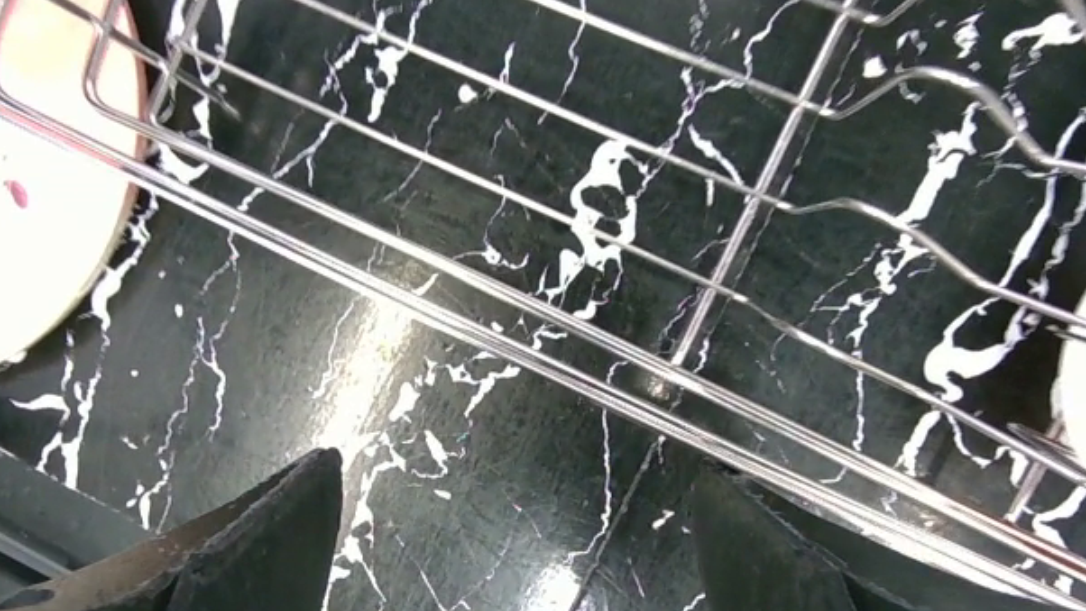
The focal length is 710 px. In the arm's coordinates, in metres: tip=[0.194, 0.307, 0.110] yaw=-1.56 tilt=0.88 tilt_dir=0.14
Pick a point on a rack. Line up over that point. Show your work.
Rack: at (854, 15)
Where the gripper would land: (556, 438)
Offset right in the image ≈ 0.101 m
Offset up in the image ≈ 0.141 m
Image right, in the arm's axes = (cos(yaw), sin(yaw)) = (cos(-1.56), sin(-1.56)) = (0.011, -1.000)
Image up, in the arm's axes = (-sin(yaw), cos(yaw)) = (1.000, 0.011)
Move = offset right · image right + offset up · image up = 0.101 · (0.011, -1.000) + 0.141 · (1.000, 0.011) = (0.142, -0.099) m
Goal = tip + move = (0.194, 0.307) + (0.142, -0.099) = (0.336, 0.208) m
Length of the move = √(0.142² + (-0.099)²) = 0.173 m
Lined up before moving (within 0.02 m)? 0.173 ≥ 0.02, so no
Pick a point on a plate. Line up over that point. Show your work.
Plate: at (31, 213)
Where the gripper would land: (556, 438)
Offset right in the image ≈ -0.194 m
Offset up in the image ≈ 0.084 m
Image right, in the arm's axes = (cos(yaw), sin(yaw)) = (cos(-1.56), sin(-1.56)) = (0.011, -1.000)
Image up, in the arm's axes = (-sin(yaw), cos(yaw)) = (1.000, 0.011)
Move = offset right · image right + offset up · image up = -0.194 · (0.011, -1.000) + 0.084 · (1.000, 0.011) = (0.082, 0.195) m
Goal = tip + move = (0.194, 0.307) + (0.082, 0.195) = (0.276, 0.502) m
Length of the move = √(0.082² + 0.195²) = 0.212 m
Lined up before moving (within 0.02 m)? 0.212 ≥ 0.02, so no
